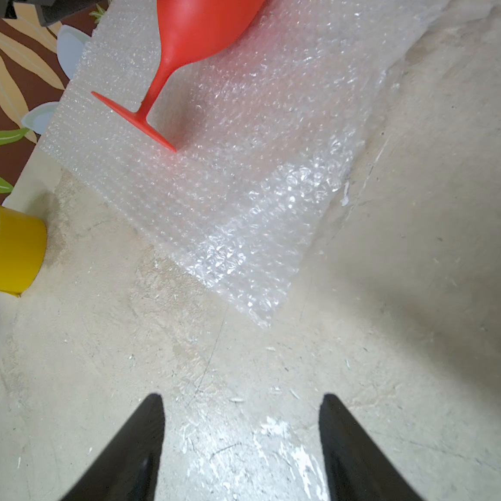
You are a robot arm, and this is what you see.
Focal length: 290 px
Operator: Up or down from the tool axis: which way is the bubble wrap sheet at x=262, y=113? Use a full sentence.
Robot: In the tool frame, the vertical direction toward the bubble wrap sheet at x=262, y=113 is up.
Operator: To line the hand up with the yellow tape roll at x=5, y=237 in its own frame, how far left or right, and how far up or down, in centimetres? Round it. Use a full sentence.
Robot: Aligning the claw with the yellow tape roll at x=5, y=237 in the gripper frame takes 25 centimetres to the left and 4 centimetres down.
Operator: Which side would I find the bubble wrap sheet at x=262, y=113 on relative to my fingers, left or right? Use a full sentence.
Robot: Relative to my fingers, the bubble wrap sheet at x=262, y=113 is on my right.
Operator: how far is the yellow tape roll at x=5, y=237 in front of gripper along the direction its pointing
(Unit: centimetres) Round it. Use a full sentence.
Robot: In the pointing direction, the distance still to close between the jaws and the yellow tape roll at x=5, y=237 is 21 centimetres.
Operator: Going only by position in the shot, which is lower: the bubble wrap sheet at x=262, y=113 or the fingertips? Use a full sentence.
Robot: The fingertips are lower in the shot.
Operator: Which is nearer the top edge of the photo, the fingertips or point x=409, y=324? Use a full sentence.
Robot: Point x=409, y=324 is closer to the top edge than the fingertips.
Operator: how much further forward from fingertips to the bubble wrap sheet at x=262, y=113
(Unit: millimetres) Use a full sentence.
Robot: Counting only the direction the gripper points, the bubble wrap sheet at x=262, y=113 is ahead of the jaw tips by 187 millimetres.
